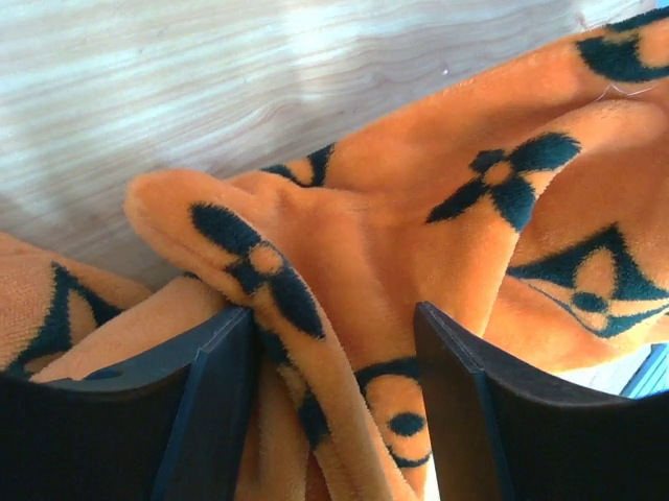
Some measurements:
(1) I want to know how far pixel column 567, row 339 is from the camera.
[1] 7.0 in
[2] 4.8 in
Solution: [1] 7.0 in
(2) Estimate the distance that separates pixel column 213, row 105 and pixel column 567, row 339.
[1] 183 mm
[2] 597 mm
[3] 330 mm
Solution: [1] 183 mm
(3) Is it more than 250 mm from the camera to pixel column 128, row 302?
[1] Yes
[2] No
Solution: [2] No
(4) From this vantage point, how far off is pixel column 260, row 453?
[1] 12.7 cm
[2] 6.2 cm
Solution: [1] 12.7 cm
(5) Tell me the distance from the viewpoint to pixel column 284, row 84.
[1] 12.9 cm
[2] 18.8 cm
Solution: [2] 18.8 cm
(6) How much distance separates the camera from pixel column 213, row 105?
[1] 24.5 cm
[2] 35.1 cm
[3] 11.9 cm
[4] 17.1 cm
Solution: [4] 17.1 cm
